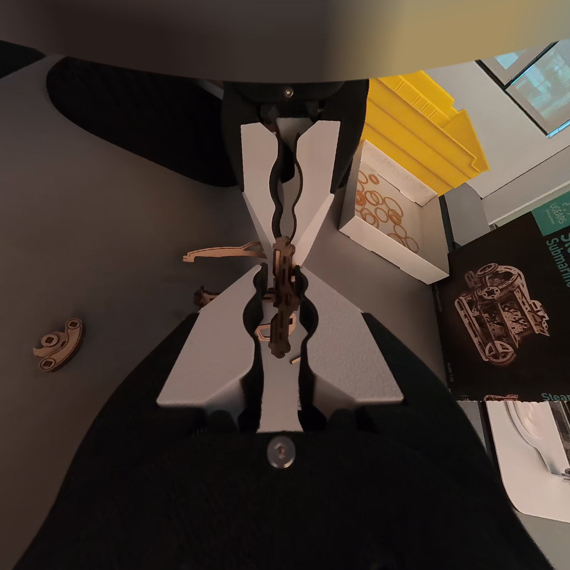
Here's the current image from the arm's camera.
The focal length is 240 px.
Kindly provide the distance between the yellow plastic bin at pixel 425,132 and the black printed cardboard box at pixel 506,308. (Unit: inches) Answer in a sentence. The actual distance between the yellow plastic bin at pixel 425,132 and the black printed cardboard box at pixel 506,308 is close to 10.7 inches.
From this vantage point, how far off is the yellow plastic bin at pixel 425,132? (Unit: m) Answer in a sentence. In camera coordinates, the yellow plastic bin at pixel 425,132 has a depth of 0.356 meters.
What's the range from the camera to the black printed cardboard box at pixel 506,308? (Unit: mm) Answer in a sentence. In this image, the depth of the black printed cardboard box at pixel 506,308 is roughly 264 millimeters.
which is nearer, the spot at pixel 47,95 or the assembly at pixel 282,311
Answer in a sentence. Comparing the spot at pixel 47,95 with the assembly at pixel 282,311, the nearer to the camera is the assembly at pixel 282,311.
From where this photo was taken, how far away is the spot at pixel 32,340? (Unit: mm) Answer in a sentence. Looking through the camera, the spot at pixel 32,340 is about 144 millimeters away.
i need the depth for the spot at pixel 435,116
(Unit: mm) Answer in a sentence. The camera sees the spot at pixel 435,116 at a depth of 497 millimeters.
